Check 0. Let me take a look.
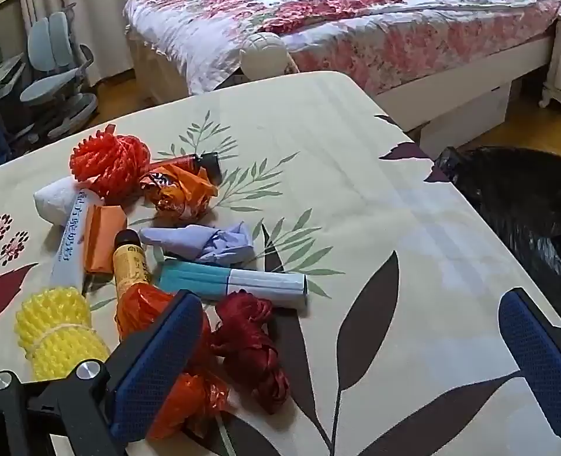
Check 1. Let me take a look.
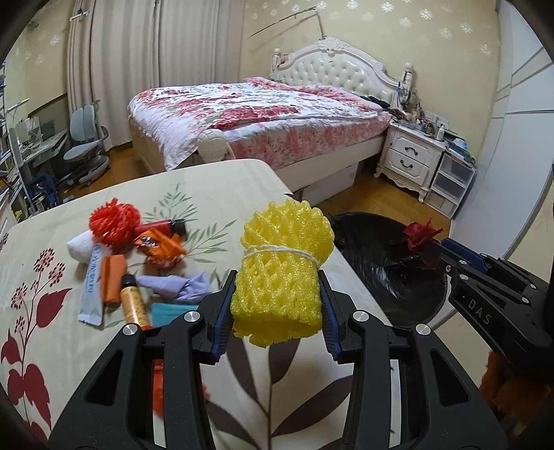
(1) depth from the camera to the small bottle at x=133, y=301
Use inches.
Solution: 6.1 in.
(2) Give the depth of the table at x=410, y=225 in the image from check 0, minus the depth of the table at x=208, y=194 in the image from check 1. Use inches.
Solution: -3.7 in.
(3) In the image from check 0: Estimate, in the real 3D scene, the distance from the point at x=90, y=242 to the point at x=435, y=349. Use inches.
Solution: 9.0 in.
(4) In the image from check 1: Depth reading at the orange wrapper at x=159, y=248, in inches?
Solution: 7.5 in.
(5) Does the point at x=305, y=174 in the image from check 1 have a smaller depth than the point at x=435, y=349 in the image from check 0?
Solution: No.
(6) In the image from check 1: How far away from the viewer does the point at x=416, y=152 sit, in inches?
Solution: 56.8 in.
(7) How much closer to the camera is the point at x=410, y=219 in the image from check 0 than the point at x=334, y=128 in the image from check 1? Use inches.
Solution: 30.9 in.
